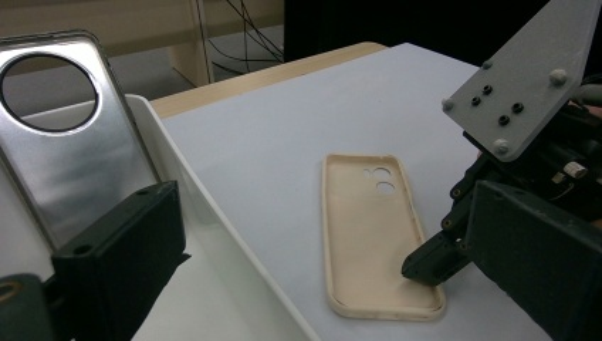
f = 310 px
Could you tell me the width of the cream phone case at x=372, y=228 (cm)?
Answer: ~8.3 cm.
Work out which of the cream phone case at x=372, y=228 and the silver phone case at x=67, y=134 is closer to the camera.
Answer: The silver phone case.
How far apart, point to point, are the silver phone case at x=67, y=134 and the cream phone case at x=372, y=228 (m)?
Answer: ~0.241 m.
